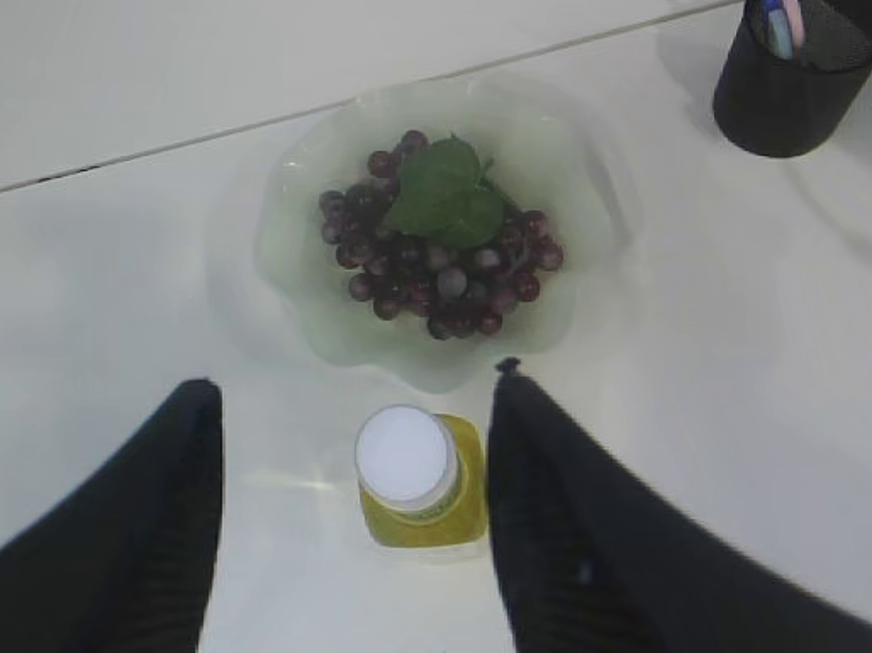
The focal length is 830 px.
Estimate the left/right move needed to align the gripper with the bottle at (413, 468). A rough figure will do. Right: 26 mm.
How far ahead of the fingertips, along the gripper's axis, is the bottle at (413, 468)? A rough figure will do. About 173 mm.
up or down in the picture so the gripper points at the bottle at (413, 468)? Down.
